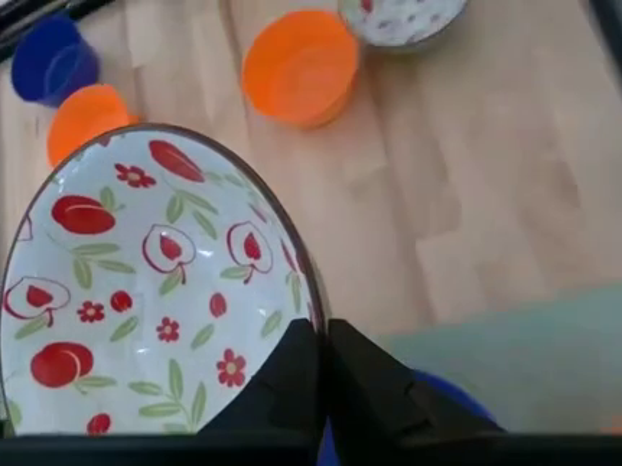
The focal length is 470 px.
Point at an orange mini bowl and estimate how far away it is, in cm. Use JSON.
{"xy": [300, 58], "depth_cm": 49.4}
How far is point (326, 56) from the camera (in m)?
0.481
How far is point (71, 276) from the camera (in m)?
0.149
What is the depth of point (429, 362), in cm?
26.8
